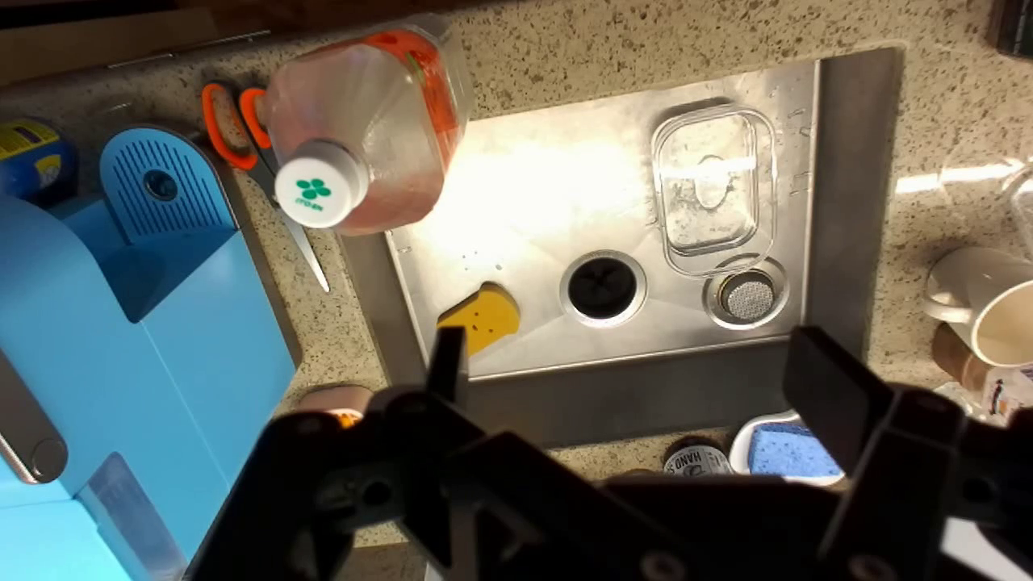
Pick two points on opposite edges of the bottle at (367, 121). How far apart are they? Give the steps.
Real size ≈ 8.5 cm
Edge pixels: (344, 42), (398, 225)
Size in pixels = √((398 - 344)² + (225 - 42)²) = 191 px
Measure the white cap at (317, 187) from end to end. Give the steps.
Real size ≈ 3.4 cm
Edge pixels: (292, 217), (348, 152)
Size in pixels = √((348 - 292)² + (217 - 152)²) = 86 px
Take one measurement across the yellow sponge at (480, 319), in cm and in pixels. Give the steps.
Real size ≈ 6.9 cm
Edge pixels: (465, 299), (496, 340)
Size in pixels = √((496 - 465)² + (340 - 299)²) = 51 px
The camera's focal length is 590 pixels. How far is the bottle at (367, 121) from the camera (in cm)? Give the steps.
Depth = focal length × real size / size in pixels = 590 × 8.5 / 191 = 26.3 cm
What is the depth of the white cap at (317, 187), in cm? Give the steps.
Depth = focal length × real size / size in pixels = 590 × 3.4 / 86 = 23.3 cm
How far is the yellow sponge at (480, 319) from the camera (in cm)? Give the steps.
Depth = focal length × real size / size in pixels = 590 × 6.9 / 51 = 79.8 cm
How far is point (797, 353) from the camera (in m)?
0.16
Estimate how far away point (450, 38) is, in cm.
44.4
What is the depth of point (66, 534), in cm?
33.0
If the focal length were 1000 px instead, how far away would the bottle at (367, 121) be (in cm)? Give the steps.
Depth = focal length × real size / size in pixels = 1000 × 8.5 / 191 = 44.5 cm
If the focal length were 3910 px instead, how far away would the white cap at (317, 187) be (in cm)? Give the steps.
Depth = focal length × real size / size in pixels = 3910 × 3.4 / 86 = 154.6 cm
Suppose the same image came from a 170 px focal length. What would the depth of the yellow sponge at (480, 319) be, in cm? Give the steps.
Depth = focal length × real size / size in pixels = 170 × 6.9 / 51 = 23.0 cm
